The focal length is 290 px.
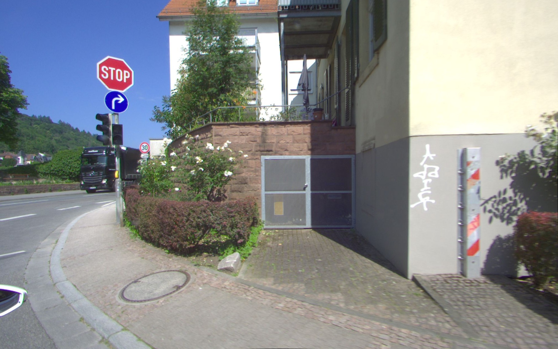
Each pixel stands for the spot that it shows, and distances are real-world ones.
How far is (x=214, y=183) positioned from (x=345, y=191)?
295 centimetres

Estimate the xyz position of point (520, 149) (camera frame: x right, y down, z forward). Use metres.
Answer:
(2.88, -0.35, 3.41)

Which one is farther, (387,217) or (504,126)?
(387,217)

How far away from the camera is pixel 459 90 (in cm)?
346

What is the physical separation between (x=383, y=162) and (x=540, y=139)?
6.46ft

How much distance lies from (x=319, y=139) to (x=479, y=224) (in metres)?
3.69

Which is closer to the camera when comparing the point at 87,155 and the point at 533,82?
the point at 533,82

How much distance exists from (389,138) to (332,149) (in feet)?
7.28

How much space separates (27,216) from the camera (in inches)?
409

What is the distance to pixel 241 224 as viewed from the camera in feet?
15.5

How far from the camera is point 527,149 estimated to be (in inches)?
134

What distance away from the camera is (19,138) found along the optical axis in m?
26.1

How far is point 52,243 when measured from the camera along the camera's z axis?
6569 millimetres

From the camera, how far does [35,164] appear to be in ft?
93.1

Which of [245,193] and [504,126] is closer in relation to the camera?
[504,126]

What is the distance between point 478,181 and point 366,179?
2368 millimetres

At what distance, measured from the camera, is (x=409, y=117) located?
11.6 feet

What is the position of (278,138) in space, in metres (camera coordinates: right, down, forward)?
(-0.02, -0.93, 6.59)

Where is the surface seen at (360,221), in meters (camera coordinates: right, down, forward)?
(1.75, 0.87, 6.17)

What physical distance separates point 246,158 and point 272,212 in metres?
2.44

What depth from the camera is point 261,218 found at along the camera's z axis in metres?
6.58

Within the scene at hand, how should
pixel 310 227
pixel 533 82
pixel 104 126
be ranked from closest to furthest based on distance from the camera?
pixel 533 82 < pixel 310 227 < pixel 104 126

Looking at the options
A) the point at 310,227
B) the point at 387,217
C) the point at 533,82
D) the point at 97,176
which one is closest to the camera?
the point at 533,82
